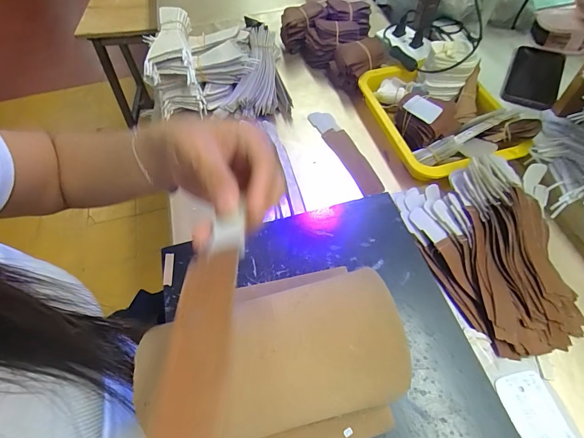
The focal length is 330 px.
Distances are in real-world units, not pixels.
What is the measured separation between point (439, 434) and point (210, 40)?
2.236 ft

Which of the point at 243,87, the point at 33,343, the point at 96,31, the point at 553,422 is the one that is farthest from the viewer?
the point at 96,31

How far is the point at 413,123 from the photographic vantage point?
50.1 centimetres

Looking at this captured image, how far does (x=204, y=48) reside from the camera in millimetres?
607

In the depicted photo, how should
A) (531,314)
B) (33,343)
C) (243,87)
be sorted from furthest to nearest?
(243,87)
(531,314)
(33,343)

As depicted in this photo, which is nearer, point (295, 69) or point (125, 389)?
point (125, 389)

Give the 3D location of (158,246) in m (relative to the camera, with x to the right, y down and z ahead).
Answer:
(-0.573, 0.119, 1.407)

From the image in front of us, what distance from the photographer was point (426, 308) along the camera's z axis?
35.6 centimetres

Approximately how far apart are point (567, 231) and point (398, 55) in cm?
39.4

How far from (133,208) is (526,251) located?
4.468ft

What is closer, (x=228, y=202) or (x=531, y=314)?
(x=228, y=202)

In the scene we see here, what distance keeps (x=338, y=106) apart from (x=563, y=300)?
1.454ft

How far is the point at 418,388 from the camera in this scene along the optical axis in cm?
31.4

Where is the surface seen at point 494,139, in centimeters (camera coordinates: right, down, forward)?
(30.9, -12.2, 49.4)

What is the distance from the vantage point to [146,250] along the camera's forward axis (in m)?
1.406

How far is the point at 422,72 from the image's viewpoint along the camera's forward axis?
56.6cm

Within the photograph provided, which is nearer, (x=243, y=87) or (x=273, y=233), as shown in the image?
(x=273, y=233)

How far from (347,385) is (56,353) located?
0.611 ft

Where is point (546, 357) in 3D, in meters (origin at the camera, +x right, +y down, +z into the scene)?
(0.284, 0.154, 0.362)

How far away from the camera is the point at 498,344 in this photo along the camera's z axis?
1.204ft

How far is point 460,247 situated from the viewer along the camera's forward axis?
0.401 metres

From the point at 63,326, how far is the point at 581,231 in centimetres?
57.2

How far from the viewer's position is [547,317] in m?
0.374
